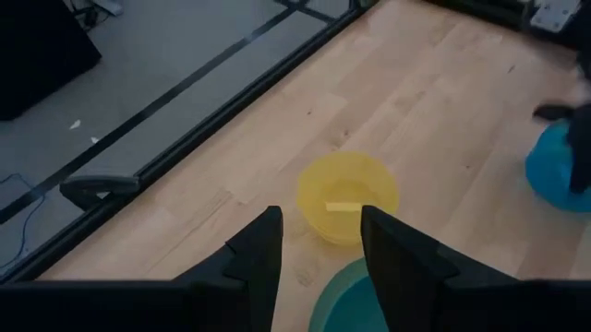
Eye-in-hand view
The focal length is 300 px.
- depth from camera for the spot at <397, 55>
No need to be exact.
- approx. 0.55 meters
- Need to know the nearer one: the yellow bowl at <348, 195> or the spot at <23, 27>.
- the yellow bowl at <348, 195>
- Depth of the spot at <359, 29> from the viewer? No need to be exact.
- approx. 0.60 meters
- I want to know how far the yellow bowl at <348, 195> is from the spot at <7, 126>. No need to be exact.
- approx. 1.94 meters
